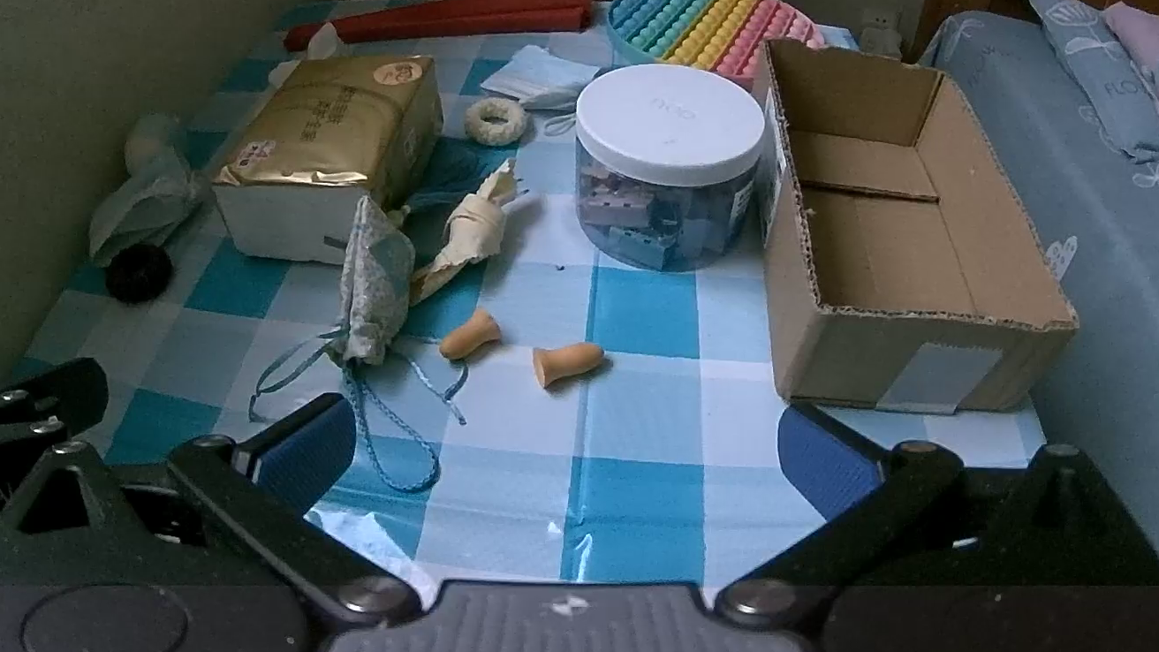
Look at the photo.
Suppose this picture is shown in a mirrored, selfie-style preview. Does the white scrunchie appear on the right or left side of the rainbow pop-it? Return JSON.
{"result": "right"}
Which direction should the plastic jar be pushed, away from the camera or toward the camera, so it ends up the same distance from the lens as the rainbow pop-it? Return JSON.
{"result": "away from the camera"}
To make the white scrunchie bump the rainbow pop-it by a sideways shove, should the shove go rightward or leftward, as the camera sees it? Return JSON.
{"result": "rightward"}
